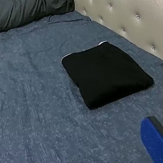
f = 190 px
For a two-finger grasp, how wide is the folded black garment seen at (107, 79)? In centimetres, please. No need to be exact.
22
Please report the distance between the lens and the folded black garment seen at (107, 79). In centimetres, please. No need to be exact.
56
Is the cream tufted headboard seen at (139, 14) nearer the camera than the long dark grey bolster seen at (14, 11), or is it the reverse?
cream tufted headboard
